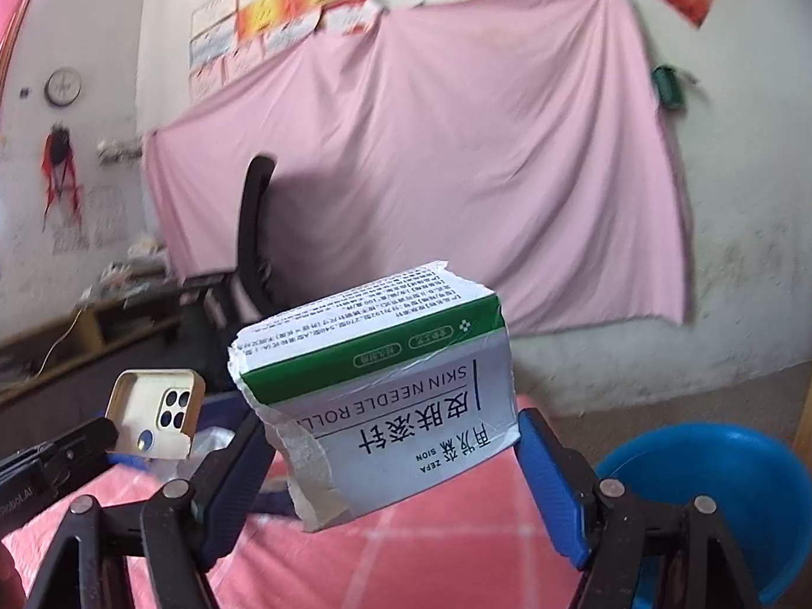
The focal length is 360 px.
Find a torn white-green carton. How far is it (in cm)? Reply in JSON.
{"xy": [397, 394], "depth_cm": 9.3}
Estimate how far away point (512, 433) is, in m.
0.10
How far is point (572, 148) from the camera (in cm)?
84.5
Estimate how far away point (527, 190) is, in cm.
92.4
